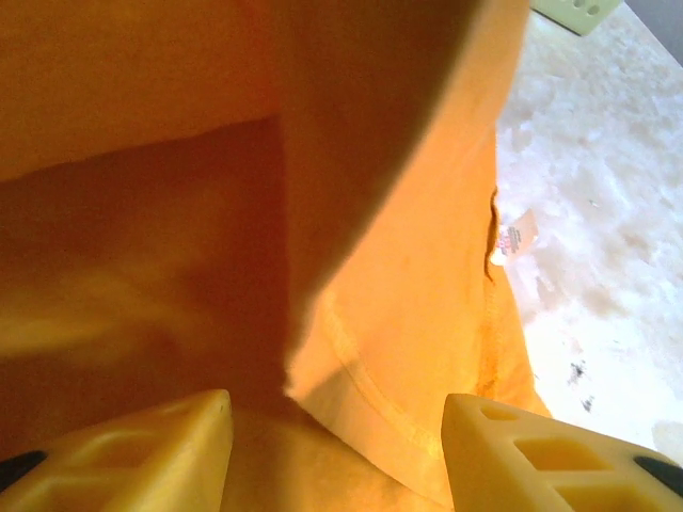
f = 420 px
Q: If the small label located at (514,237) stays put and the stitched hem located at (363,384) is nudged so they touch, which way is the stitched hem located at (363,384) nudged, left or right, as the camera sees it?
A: right
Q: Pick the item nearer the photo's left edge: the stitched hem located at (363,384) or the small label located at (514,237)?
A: the stitched hem
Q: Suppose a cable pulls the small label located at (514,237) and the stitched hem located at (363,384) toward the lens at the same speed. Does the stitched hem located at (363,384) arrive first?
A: yes
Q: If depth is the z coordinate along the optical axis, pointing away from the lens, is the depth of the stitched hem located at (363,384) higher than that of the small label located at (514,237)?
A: no
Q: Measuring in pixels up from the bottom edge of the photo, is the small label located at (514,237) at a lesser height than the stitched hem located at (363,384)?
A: no
